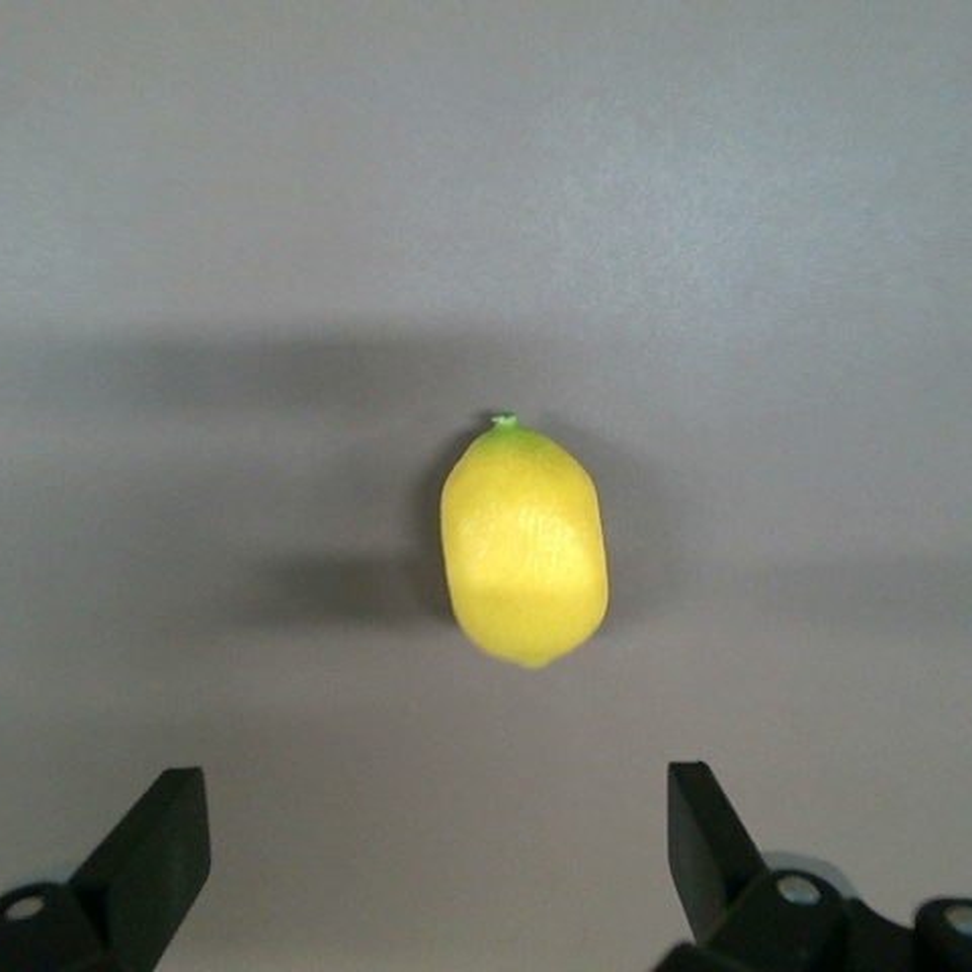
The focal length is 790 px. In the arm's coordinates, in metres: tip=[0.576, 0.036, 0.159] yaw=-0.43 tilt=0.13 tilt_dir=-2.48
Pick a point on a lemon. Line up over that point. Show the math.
Lemon: at (525, 543)
Spot straight below the gripper: (474, 592)
Error right in the picture ≈ 0.017 m
Error up in the picture ≈ 0.018 m
Picture right, in the arm's axes = (cos(yaw), sin(yaw)) = (cos(-0.43), sin(-0.43)) = (0.909, -0.417)
Picture up, in the arm's axes = (-sin(yaw), cos(yaw)) = (0.417, 0.909)
Move = error right × picture right + error up × picture up = 0.017 × (0.909, -0.417) + 0.018 × (0.417, 0.909) = (0.023, 0.009) m
New position = tip + move = (0.576, 0.036) + (0.023, 0.009) = (0.599, 0.045) m
Distance to move = √(0.023² + 0.009²) = 0.025 m
Lined up already (within 0.02 m)? 0.025 ≥ 0.02, so no
